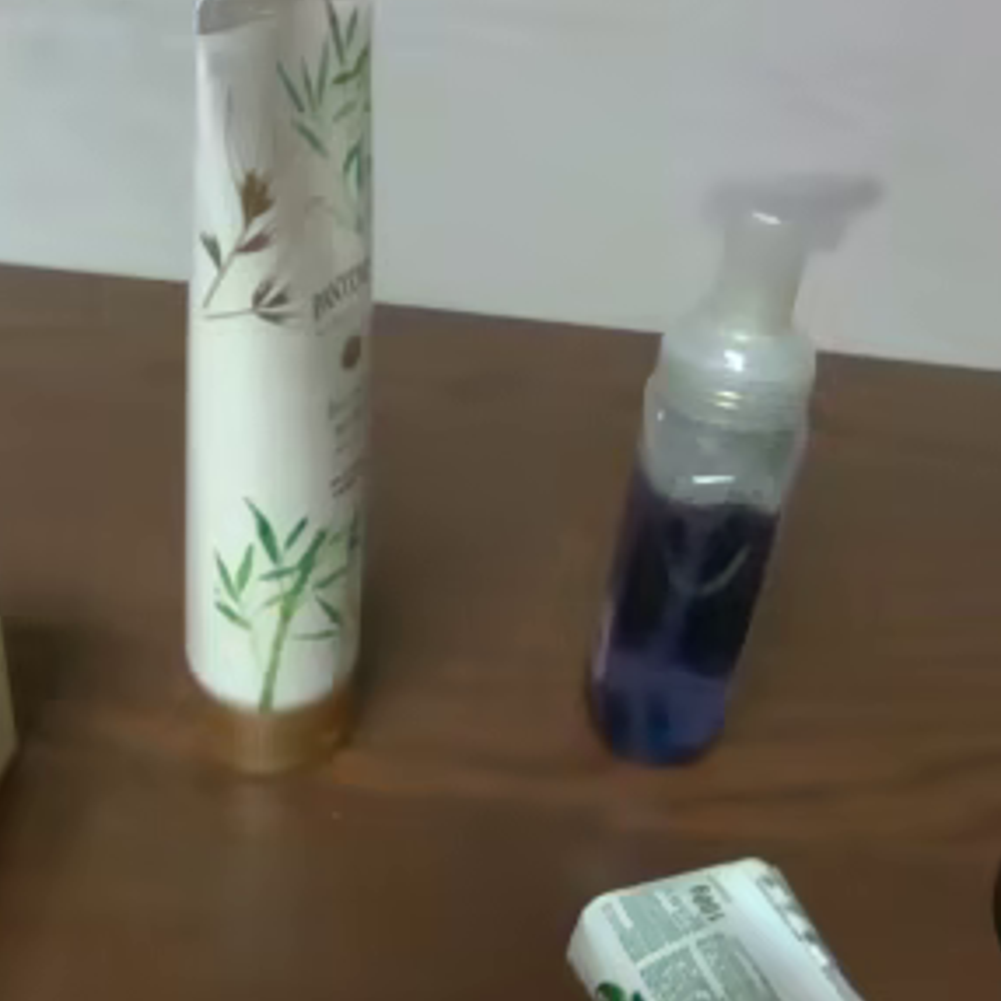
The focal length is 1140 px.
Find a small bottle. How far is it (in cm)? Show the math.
Pixel: (736, 372)
Edges: (643, 438), (787, 480)
Size in pixels = sqrt((787 - 643)**2 + (480 - 438)**2) = 150 px
Real size ~ 3.9 cm
Distance from the camera = focal length * real size / size in pixels = 1140 * 3.9 / 150 = 29.6 cm
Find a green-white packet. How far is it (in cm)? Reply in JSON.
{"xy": [705, 967], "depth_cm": 24.8}
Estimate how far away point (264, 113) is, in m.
0.23
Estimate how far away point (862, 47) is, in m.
0.53
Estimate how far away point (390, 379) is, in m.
0.54
